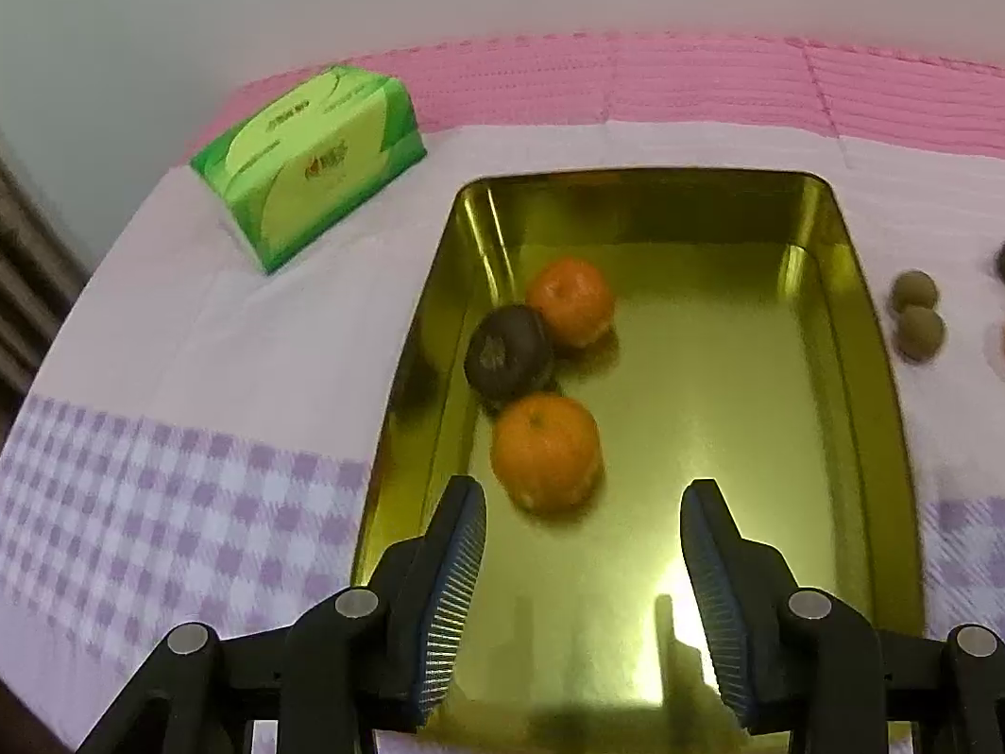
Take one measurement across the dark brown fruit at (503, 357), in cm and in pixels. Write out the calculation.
True size ~ 3.9 cm
Endpoints: (466, 375), (553, 334)
Size in the image = sqrt((553 - 466)**2 + (375 - 334)**2) = 96 px
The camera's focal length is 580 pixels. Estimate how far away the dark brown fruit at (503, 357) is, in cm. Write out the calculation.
Distance = focal length * true size / size in the image = 580 * 3.9 / 96 = 23.6 cm
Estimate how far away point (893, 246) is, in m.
0.279
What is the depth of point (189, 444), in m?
0.249
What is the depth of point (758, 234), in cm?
27.8
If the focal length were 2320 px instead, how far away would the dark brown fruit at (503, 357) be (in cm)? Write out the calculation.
Distance = focal length * true size / size in the image = 2320 * 3.9 / 96 = 94.2 cm
